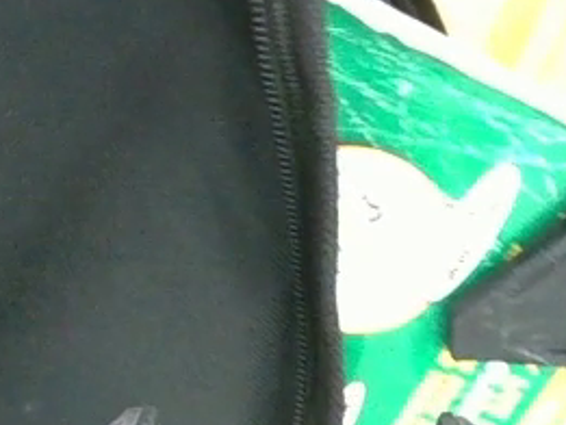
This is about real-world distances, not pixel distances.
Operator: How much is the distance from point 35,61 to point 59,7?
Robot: 1.3 cm
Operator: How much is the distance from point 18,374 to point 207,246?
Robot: 5.7 cm
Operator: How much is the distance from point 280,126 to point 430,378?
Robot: 7.8 cm
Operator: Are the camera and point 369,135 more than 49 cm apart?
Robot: No
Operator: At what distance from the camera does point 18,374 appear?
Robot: 21.9 cm
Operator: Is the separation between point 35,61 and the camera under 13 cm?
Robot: No
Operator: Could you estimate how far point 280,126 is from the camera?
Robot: 17.6 cm
